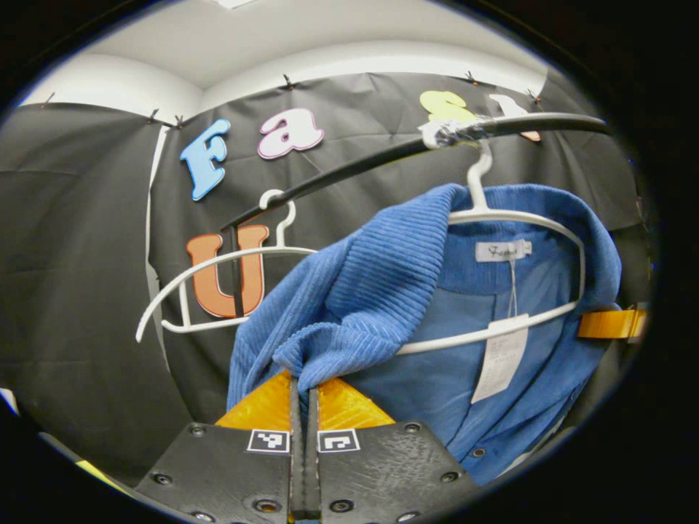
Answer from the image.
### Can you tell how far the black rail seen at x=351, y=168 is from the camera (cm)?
20.0cm

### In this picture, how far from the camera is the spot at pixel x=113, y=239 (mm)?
431mm

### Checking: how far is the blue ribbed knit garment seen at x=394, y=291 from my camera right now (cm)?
11.9cm

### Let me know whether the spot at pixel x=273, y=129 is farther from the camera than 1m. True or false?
false

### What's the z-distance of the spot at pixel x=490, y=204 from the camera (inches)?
5.7in

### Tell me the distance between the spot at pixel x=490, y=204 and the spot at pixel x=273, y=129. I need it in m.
0.712m

